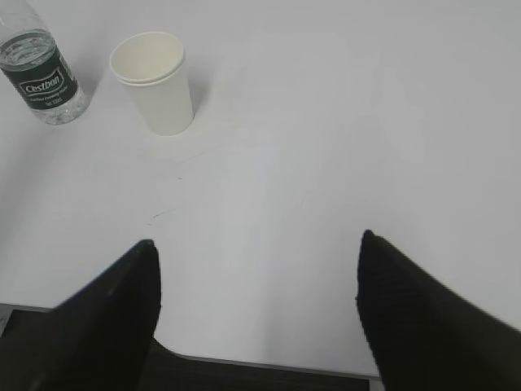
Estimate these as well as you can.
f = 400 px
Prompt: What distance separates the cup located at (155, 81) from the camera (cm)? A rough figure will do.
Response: Somewhere near 36 cm.

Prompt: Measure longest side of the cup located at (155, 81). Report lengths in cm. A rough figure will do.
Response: It comes to about 10 cm.

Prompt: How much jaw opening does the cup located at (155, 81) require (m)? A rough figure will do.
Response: About 0.06 m across.

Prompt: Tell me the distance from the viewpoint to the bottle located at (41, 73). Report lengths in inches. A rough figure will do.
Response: About 16 in.

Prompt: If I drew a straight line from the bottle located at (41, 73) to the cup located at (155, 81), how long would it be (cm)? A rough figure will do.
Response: 13 cm

